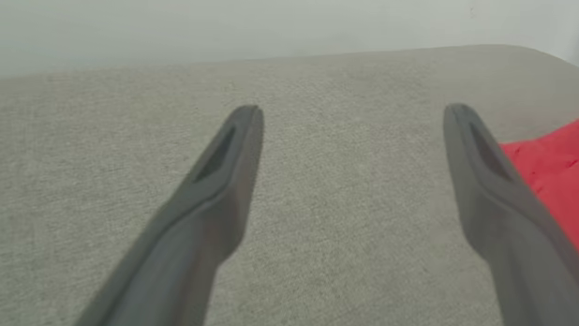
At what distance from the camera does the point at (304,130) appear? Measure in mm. Approx. 344 millimeters
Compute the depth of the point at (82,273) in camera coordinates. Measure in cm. Approx. 23.3 centimeters
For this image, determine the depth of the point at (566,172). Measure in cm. Approx. 31.6 centimeters
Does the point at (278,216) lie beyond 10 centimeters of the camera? Yes
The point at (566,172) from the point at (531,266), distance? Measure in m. Approx. 0.300 meters
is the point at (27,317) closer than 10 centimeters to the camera No
